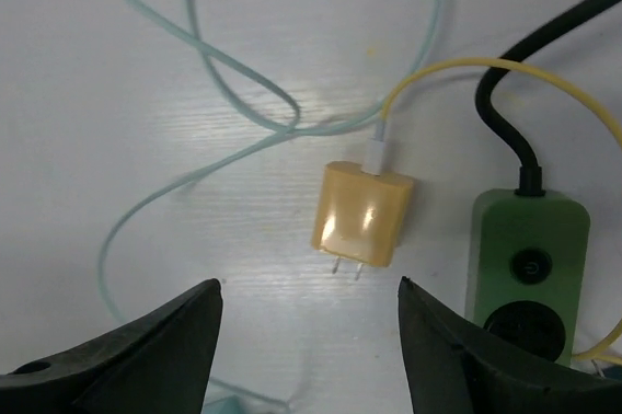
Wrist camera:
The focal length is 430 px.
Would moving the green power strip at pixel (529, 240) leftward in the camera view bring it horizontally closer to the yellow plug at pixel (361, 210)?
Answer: yes
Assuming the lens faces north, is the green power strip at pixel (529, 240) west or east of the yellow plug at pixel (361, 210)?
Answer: east
